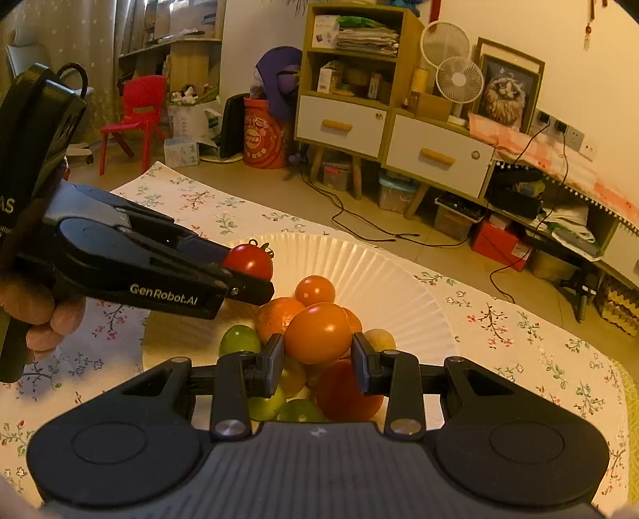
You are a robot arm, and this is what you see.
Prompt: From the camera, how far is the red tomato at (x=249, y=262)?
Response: The camera is 0.192 meters from the red tomato at (x=249, y=262).

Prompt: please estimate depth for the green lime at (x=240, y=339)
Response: Maybe 0.179 meters.

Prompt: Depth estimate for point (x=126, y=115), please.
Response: The depth is 1.256 meters.

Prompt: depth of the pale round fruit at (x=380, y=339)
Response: Looks like 0.187 meters.

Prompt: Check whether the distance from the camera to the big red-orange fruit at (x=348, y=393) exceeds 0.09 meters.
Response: Yep

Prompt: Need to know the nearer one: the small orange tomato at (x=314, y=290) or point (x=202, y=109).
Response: Going with the small orange tomato at (x=314, y=290).

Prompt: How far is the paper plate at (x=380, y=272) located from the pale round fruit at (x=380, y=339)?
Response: Somewhere around 0.076 meters.

